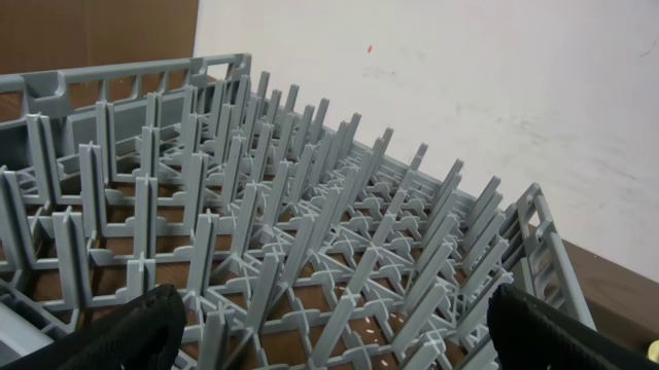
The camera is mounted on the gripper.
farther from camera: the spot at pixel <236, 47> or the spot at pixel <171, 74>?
the spot at pixel <236, 47>
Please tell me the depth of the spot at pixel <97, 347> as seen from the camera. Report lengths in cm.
roughly 6 centimeters
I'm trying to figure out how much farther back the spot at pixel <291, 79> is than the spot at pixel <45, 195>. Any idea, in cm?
roughly 34 centimeters
